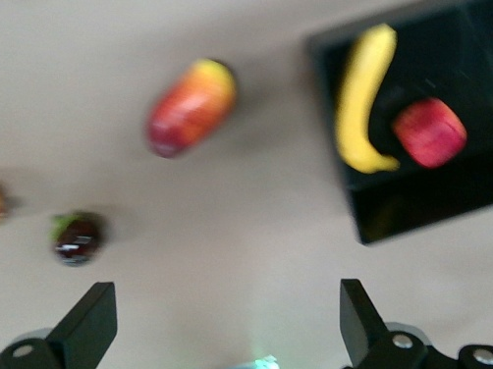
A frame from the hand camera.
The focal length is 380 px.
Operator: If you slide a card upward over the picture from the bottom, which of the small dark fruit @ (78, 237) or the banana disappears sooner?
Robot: The small dark fruit.
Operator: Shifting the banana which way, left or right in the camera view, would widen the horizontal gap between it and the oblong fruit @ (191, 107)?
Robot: Right.
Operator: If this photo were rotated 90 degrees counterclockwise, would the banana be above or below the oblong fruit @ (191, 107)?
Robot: Above.
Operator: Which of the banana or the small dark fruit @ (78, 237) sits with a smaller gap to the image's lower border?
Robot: The small dark fruit.
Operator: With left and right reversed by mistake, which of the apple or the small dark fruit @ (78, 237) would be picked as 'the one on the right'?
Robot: The small dark fruit.
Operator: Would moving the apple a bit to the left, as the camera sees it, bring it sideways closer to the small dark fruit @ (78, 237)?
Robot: Yes.
